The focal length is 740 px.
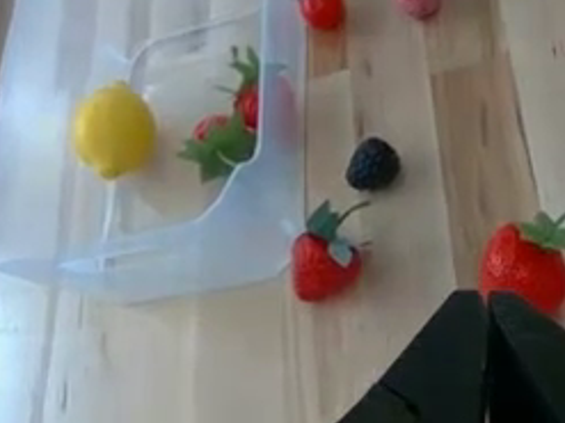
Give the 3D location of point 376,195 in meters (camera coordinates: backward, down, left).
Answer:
(-0.358, -0.008, -0.046)

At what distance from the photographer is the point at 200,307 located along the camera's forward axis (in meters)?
0.378

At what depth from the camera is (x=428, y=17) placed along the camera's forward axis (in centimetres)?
38.8

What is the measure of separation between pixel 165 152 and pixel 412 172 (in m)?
0.149

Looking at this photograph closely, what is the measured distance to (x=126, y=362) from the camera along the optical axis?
385 mm

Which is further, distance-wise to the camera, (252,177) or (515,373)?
(252,177)

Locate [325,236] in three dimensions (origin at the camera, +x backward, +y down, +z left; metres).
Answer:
(-0.345, 0.011, -0.021)

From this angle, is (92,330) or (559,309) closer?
(559,309)

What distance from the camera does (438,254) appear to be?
1.080 ft

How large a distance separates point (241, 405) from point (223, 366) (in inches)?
0.86

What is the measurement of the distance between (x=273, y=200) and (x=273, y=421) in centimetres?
11.1

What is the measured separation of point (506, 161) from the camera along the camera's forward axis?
332 millimetres

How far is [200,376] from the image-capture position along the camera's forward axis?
36.2 cm

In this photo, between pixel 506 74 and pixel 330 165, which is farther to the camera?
pixel 330 165

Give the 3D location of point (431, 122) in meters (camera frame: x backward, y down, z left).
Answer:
(-0.360, -0.044, -0.074)

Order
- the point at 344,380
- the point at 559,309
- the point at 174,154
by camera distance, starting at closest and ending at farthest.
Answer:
the point at 559,309 < the point at 344,380 < the point at 174,154

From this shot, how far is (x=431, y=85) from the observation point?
0.369 meters

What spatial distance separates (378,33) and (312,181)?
0.302 feet

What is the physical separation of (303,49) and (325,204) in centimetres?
10.6

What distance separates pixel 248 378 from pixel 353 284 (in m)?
0.064

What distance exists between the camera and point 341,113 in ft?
1.272

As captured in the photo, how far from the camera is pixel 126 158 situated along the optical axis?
0.426 m

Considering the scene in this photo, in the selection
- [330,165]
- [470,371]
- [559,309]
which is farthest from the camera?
[330,165]
